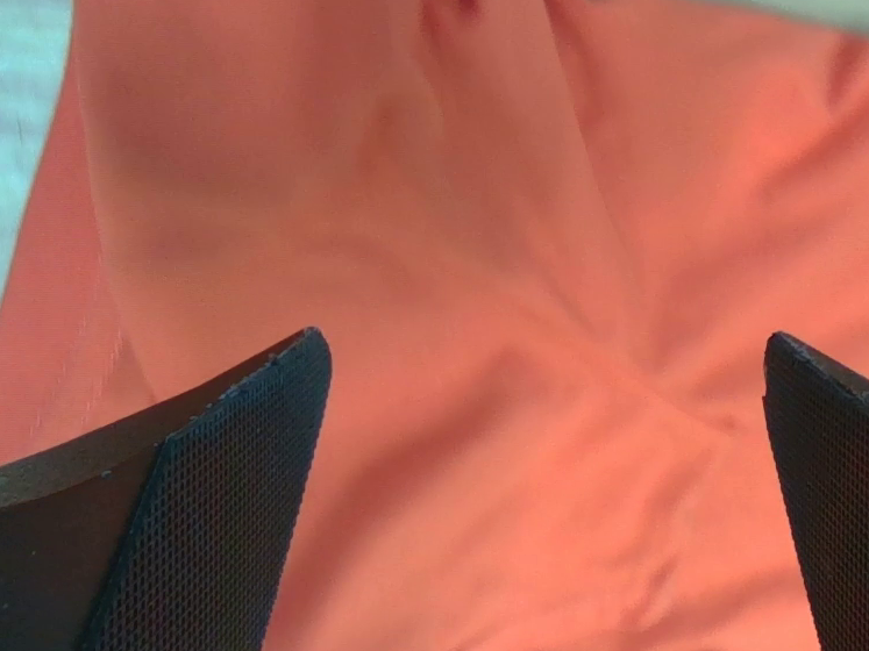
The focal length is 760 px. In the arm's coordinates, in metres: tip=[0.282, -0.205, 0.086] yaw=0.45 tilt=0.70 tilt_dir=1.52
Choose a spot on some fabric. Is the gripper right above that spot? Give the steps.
Fabric: at (451, 162)
Going straight down, the gripper lands at: (444, 251)
Offset right in the image ≈ 0.003 m
Offset up in the image ≈ 0.026 m
Image right, in the arm's axes = (cos(yaw), sin(yaw)) = (cos(0.45), sin(0.45)) = (0.900, 0.435)
Image up, in the arm's axes = (-sin(yaw), cos(yaw)) = (-0.435, 0.900)
Move = offset right * image right + offset up * image up = 0.003 * (0.900, 0.435) + 0.026 * (-0.435, 0.900) = (-0.009, 0.025) m
New position = tip + move = (0.282, -0.205) + (-0.009, 0.025) = (0.273, -0.180) m
Length of the move = sqrt((-0.009)^2 + 0.025^2) = 0.027 m
Lined up (within 0.02 m)? 0.027 >= 0.02, so no
